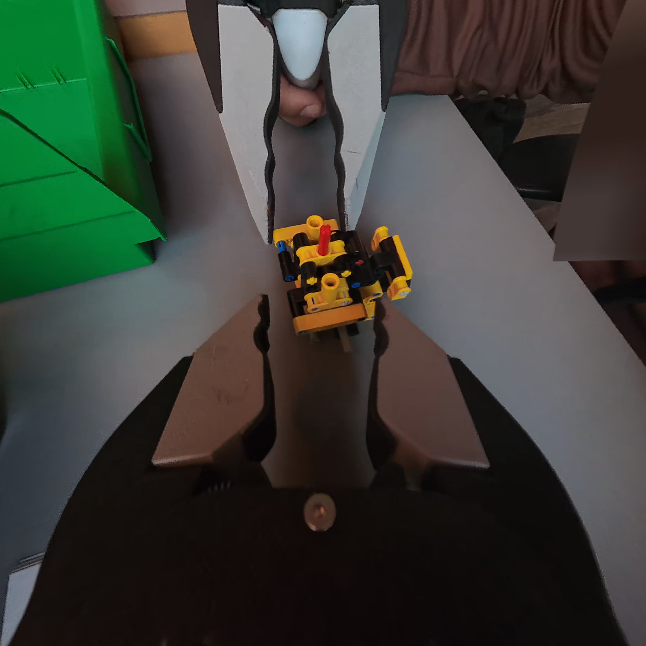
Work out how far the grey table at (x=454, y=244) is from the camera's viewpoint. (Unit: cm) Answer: 20.0
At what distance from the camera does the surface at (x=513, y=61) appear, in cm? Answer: 24.4
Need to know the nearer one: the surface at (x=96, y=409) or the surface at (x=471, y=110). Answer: surface at (x=96, y=409)
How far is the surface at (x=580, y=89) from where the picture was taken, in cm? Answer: 25.9
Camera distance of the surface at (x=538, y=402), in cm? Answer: 16.7
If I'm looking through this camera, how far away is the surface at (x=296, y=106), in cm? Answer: 17.8
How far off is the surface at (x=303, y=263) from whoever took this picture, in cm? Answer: 13.1
